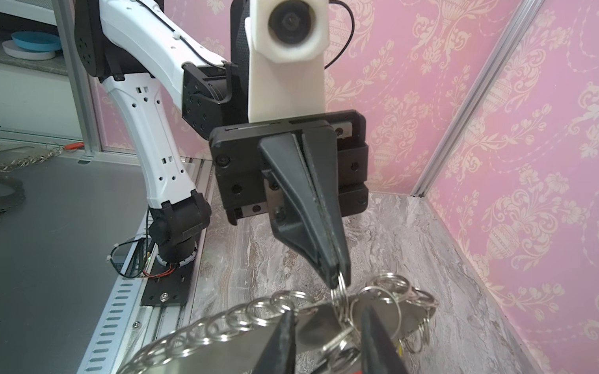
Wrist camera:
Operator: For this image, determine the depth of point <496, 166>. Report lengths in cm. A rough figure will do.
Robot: 70
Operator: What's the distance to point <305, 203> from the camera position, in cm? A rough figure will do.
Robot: 13
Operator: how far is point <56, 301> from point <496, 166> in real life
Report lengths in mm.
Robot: 993
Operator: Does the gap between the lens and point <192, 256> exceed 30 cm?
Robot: Yep
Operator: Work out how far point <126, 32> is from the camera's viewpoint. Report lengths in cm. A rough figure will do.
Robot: 34
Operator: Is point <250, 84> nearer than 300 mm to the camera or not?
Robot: Yep
